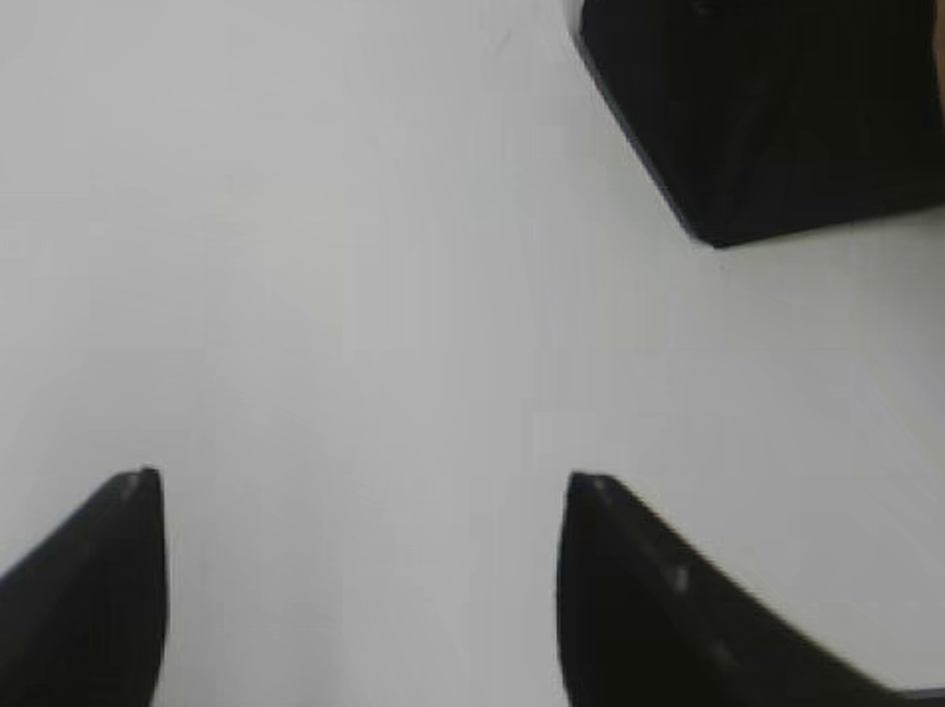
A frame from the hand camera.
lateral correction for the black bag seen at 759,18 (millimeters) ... right: 157
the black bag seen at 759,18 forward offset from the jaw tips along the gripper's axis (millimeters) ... 292
